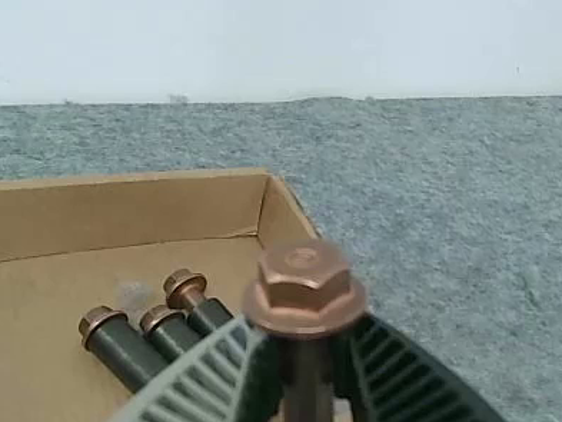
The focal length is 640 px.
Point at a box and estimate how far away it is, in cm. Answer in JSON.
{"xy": [13, 392], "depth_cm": 25.1}
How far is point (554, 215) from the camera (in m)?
0.485
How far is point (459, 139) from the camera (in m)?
0.554
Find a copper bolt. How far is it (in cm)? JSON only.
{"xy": [185, 288], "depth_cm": 30.0}
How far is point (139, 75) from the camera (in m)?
0.443
